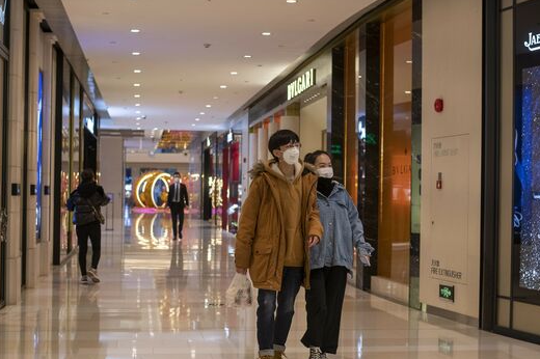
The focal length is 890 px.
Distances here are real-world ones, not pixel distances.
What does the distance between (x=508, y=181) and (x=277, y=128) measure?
12.0 m

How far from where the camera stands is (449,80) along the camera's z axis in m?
8.87

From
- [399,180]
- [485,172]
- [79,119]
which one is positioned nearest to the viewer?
[485,172]

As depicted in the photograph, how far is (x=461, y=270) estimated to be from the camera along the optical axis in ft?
28.2

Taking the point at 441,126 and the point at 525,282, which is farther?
the point at 441,126

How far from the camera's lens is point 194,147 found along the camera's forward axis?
5236cm

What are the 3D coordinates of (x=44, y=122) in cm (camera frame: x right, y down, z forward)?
(-329, -82, 1300)

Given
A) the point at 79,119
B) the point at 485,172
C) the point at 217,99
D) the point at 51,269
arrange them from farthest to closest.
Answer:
the point at 217,99 > the point at 79,119 > the point at 51,269 > the point at 485,172

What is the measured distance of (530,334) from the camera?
7.52 meters

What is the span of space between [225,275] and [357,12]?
4.46m

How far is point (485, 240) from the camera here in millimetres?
8140

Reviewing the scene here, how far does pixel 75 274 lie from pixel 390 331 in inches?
254

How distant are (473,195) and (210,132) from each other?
3006 centimetres

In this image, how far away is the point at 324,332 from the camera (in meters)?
6.22

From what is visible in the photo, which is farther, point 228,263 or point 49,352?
point 228,263

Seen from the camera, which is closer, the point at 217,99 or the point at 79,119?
the point at 79,119

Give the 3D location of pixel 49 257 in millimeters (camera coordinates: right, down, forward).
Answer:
(-3363, 1196, 13561)

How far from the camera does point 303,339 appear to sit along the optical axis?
625cm

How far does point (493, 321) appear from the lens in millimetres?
8040

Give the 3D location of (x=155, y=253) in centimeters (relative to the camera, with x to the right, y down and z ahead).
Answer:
(-225, 146, 1740)

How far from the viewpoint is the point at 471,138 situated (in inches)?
330

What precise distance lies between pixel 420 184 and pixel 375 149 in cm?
210

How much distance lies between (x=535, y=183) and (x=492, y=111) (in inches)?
34.9
